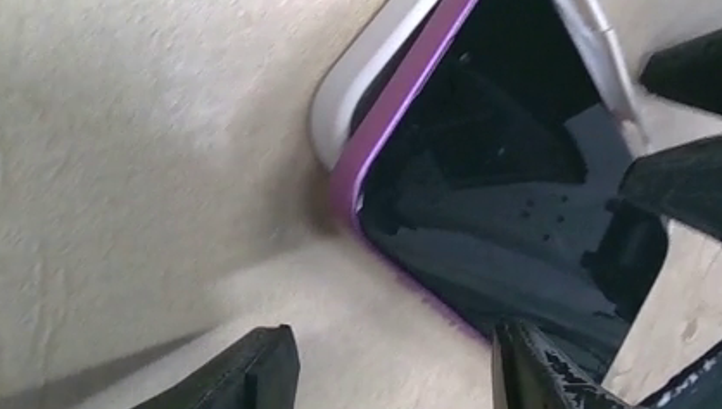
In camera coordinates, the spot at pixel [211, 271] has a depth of 153 mm.
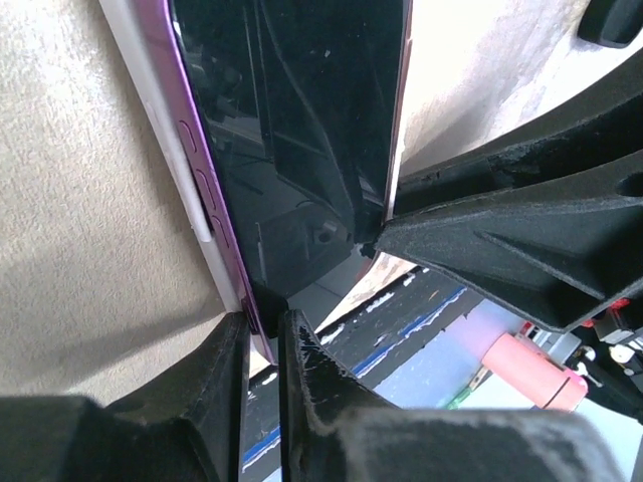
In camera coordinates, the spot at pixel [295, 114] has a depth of 101 mm.
